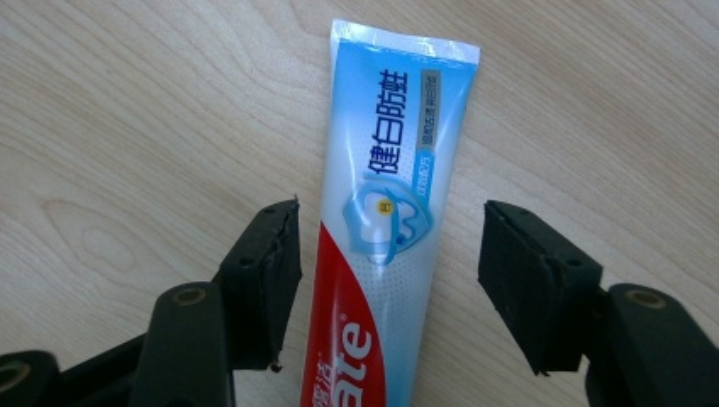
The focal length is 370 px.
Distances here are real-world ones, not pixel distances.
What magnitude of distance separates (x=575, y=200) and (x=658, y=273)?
4.5 centimetres

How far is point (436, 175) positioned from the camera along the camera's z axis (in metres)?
0.131

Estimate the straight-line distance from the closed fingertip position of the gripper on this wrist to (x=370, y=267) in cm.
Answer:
1.8

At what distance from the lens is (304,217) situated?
150 mm

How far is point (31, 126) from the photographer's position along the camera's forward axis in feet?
0.486

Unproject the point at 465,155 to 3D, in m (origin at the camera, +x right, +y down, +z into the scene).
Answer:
(0.043, -0.019, 0.150)

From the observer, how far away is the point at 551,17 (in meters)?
0.150

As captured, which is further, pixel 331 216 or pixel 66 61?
pixel 66 61

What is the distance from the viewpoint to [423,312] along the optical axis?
0.427ft

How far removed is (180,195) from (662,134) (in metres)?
0.198

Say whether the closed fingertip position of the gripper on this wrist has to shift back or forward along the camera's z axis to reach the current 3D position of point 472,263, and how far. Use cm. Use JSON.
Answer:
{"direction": "forward", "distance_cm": 3.7}

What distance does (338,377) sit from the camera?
4.67 inches

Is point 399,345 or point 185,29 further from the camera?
point 185,29

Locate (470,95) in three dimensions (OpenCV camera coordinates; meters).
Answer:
(0.045, -0.044, 0.150)

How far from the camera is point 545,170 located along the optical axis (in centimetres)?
15.0

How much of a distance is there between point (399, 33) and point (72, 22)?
5.25 inches

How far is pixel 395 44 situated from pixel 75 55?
13.0cm

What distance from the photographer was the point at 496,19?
0.493 feet

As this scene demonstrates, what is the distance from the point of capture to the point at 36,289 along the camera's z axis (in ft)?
0.483

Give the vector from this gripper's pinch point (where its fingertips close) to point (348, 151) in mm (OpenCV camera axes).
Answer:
(-12, -24, 16)

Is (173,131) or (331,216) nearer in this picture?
(331,216)

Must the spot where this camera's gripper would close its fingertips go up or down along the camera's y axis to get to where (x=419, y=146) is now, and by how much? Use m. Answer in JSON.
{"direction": "up", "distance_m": 0.027}

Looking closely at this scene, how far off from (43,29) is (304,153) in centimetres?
11.8

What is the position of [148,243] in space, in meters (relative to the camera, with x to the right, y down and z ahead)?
(-0.085, 0.016, 0.148)

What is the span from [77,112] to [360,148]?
0.387ft
